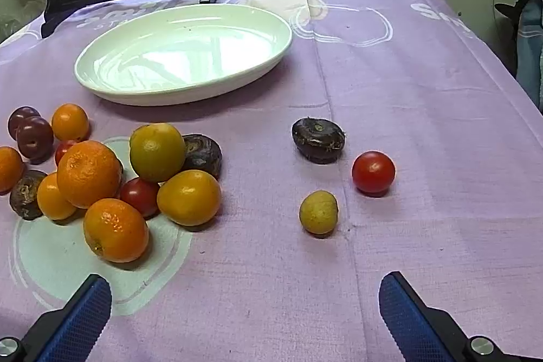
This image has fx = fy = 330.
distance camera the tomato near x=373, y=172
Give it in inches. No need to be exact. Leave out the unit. 8
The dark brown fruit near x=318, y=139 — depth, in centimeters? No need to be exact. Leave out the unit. 25
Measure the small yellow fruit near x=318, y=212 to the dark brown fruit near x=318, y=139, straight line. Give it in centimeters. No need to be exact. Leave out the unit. 7
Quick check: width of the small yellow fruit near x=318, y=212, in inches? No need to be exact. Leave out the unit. 1
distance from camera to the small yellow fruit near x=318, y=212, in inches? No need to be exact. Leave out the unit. 8
